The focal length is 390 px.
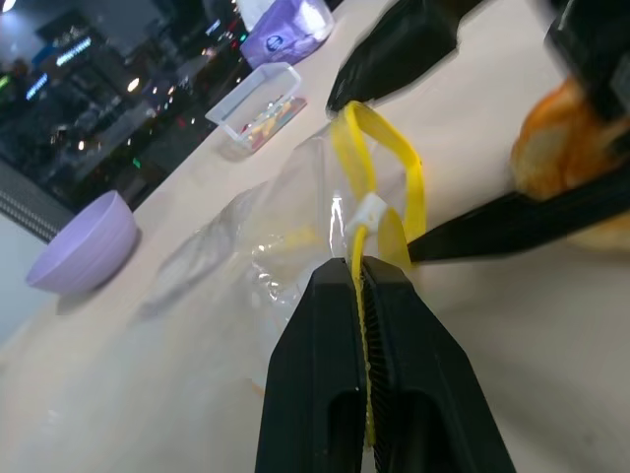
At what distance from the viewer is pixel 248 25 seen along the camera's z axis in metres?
0.578

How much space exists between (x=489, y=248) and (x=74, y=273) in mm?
404

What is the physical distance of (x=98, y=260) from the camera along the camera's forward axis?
0.398 metres

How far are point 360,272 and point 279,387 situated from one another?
34 mm

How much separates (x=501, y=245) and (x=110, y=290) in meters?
0.393

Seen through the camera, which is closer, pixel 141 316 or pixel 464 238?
pixel 464 238

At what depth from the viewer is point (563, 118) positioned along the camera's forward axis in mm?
146

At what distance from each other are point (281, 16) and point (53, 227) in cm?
48.5

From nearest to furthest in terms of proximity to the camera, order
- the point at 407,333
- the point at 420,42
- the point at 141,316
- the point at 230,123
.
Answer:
the point at 407,333 < the point at 420,42 < the point at 141,316 < the point at 230,123

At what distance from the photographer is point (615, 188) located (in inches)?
3.43

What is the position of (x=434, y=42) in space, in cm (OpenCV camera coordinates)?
(3.4, -5.6, 10.9)

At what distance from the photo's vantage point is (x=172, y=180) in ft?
1.780

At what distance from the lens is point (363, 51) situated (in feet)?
0.388

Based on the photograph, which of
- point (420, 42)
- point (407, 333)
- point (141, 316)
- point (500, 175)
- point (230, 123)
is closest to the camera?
point (407, 333)

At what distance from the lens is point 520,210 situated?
4.02 inches

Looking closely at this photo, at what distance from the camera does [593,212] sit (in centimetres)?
9.1

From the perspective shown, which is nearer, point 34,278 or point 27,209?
point 34,278

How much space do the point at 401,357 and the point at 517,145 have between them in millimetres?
139

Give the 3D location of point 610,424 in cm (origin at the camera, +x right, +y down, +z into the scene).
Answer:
(8.2, 5.1, 10.7)

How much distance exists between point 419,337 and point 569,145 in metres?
0.120

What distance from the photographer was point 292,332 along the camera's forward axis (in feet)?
0.231

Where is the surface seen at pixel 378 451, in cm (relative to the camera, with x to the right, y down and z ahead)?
(1.2, 3.7, 6.8)

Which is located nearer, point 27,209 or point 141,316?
point 141,316
